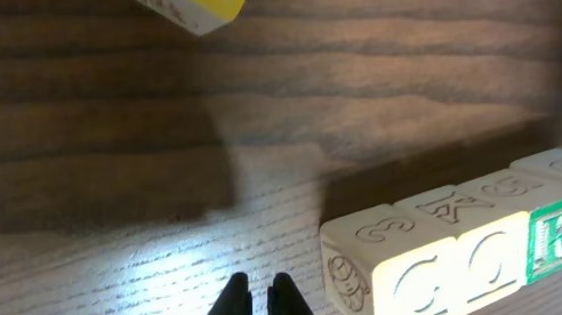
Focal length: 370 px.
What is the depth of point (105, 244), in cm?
10.4
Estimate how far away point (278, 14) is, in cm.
10.6
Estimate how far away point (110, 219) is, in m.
0.103
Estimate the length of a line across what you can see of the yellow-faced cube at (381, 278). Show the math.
Actual span: about 4.2 cm
Edges: (328, 294), (455, 256)
Span in pixels = sqrt((455 - 328)^2 + (294 - 256)^2) = 133 px
